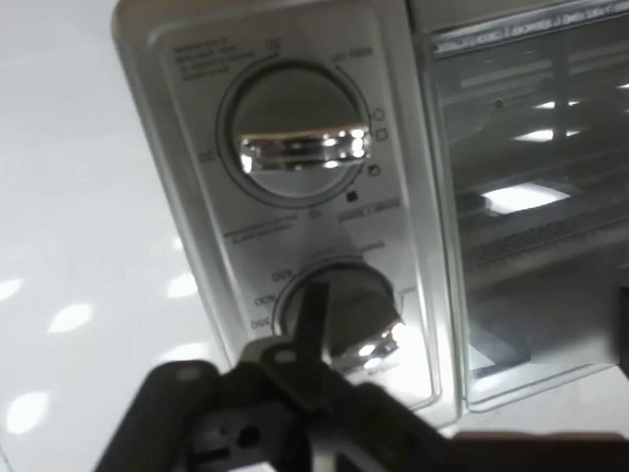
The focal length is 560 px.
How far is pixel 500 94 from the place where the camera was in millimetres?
177

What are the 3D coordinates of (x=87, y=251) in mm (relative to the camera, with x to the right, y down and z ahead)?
(-240, 17, 628)

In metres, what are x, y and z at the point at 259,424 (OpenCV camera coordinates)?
(-0.011, 0.038, 0.115)

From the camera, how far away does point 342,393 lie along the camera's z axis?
0.097 m

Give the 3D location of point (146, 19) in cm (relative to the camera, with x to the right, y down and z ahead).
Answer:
(-4.1, -5.4, 14.5)

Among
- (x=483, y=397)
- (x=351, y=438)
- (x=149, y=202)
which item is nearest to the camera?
(x=351, y=438)

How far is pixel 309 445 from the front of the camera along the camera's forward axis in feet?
0.327

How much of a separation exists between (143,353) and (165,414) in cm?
61.2

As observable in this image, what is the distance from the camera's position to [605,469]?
0.276 ft

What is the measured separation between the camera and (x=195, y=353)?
687 mm

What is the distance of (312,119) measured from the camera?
6.17 inches

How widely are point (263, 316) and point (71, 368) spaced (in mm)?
569

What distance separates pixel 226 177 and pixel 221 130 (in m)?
0.013

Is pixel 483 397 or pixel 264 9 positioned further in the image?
pixel 483 397

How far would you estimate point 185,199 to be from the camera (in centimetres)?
16.0

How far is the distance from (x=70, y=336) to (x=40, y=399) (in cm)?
8.2

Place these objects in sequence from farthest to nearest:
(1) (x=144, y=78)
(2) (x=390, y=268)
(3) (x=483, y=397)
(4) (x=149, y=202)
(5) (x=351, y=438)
(4) (x=149, y=202) → (3) (x=483, y=397) → (2) (x=390, y=268) → (1) (x=144, y=78) → (5) (x=351, y=438)

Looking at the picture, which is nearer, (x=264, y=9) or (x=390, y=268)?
(x=264, y=9)

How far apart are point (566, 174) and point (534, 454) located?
0.432ft

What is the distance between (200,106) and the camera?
152 mm

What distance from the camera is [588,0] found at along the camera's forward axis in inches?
6.70

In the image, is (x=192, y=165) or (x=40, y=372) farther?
(x=40, y=372)

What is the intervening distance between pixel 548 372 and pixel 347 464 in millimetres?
160
